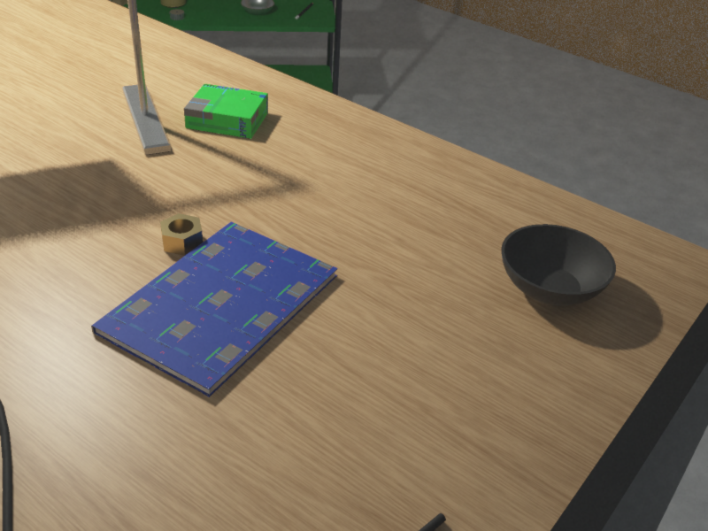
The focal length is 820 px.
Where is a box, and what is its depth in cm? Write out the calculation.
Pixel: (227, 111)
Opposite edges: (186, 104), (265, 116)
Size in the image = √((265 - 186)² + (116 - 104)²) = 80 px
True size ≈ 9.6 cm
Depth = focal length × true size / size in the image = 820 × 9.6 / 80 = 98.4 cm
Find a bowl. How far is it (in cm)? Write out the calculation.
Pixel: (557, 264)
Opposite edges: (501, 254), (613, 276)
Size in the image = √((613 - 501)² + (276 - 254)²) = 114 px
True size ≈ 10.6 cm
Depth = focal length × true size / size in the image = 820 × 10.6 / 114 = 76.2 cm
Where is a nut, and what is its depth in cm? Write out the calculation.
Pixel: (181, 234)
Opposite edges: (162, 236), (202, 231)
Size in the image = √((202 - 162)² + (236 - 231)²) = 40 px
True size ≈ 3.9 cm
Depth = focal length × true size / size in the image = 820 × 3.9 / 40 = 80.0 cm
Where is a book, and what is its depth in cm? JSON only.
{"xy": [216, 306], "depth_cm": 73.7}
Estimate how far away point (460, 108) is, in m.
2.929
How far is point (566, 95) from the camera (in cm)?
305.8
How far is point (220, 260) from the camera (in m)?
0.789
